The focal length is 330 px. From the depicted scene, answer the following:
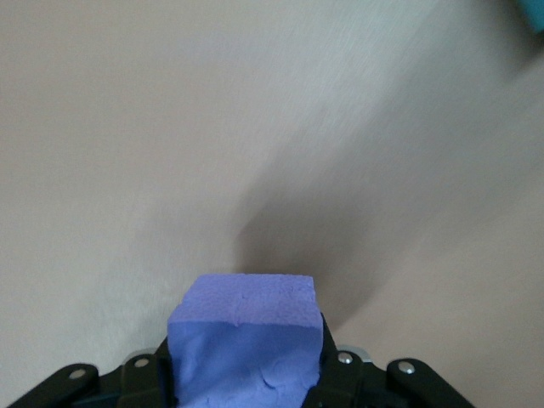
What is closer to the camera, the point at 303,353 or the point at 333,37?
the point at 303,353

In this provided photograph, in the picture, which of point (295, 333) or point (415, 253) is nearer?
point (295, 333)

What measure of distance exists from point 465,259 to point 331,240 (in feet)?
0.26

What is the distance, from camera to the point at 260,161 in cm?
19.3

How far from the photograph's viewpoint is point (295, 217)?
0.20m

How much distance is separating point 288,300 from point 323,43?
0.14 meters

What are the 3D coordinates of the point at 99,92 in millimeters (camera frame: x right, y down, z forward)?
(-103, -67, 193)

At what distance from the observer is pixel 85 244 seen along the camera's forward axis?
204mm

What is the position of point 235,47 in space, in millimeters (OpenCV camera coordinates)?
(-22, -90, 187)

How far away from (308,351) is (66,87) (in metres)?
0.20

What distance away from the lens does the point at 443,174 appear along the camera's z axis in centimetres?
18.9

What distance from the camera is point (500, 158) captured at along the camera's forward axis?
0.610 ft

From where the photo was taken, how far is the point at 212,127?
0.19 metres

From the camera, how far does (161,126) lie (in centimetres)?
19.4

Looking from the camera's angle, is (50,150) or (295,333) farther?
(50,150)

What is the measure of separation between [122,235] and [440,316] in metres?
0.20

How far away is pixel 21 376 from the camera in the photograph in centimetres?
21.6

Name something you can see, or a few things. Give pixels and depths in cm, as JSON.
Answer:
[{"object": "purple block", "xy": [244, 341], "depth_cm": 11.7}]
